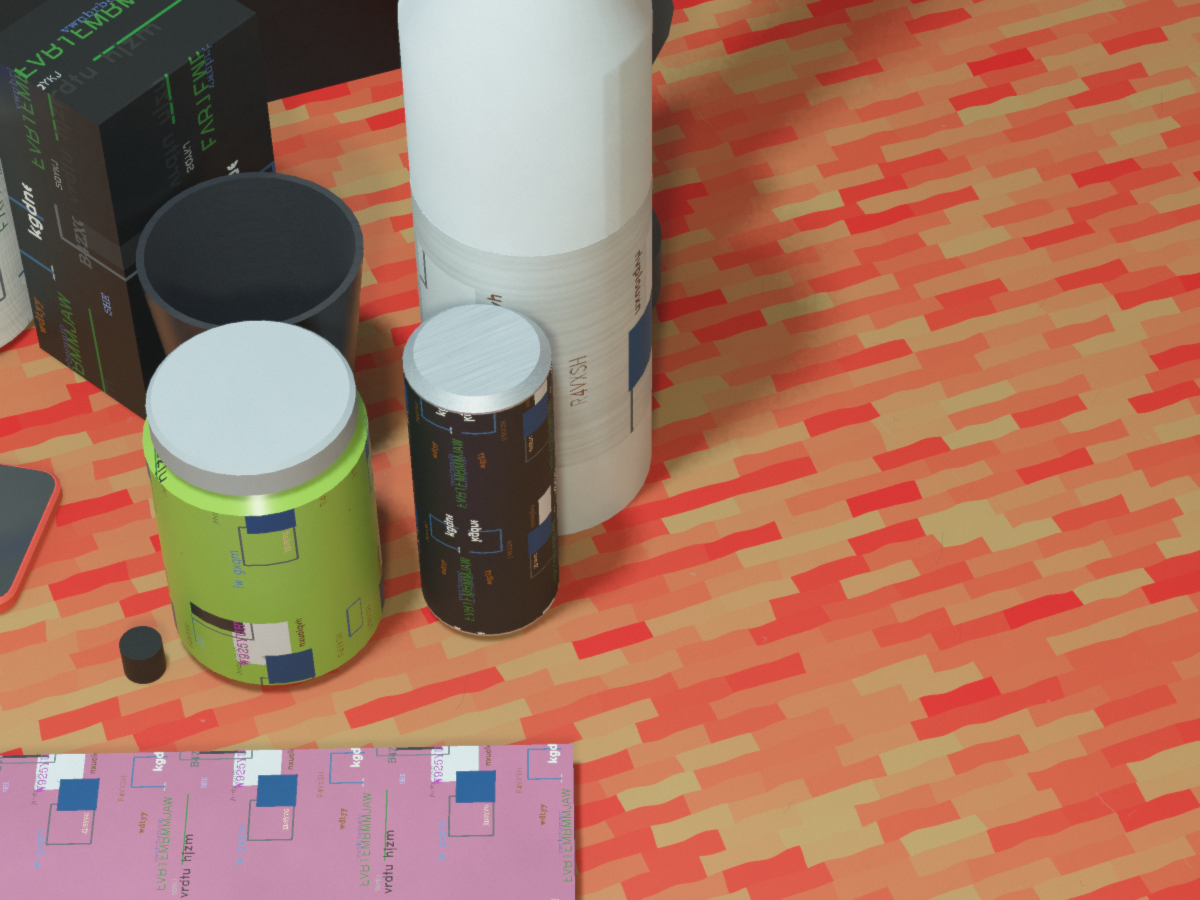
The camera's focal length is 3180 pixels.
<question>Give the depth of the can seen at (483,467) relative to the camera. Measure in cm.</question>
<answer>The depth is 113.2 cm.</answer>
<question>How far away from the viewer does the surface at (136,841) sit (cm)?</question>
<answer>The surface at (136,841) sits about 113.4 cm away.</answer>
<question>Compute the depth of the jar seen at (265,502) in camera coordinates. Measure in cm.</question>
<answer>It's 111.5 cm away.</answer>
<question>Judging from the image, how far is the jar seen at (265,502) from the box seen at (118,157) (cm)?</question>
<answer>Looks like 15.5 cm.</answer>
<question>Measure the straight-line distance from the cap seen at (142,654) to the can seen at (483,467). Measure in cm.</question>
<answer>About 15.7 cm apart.</answer>
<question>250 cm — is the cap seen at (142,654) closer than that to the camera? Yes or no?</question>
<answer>yes</answer>
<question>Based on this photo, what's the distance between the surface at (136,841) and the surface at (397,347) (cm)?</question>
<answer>Best guess: 26.7 cm.</answer>
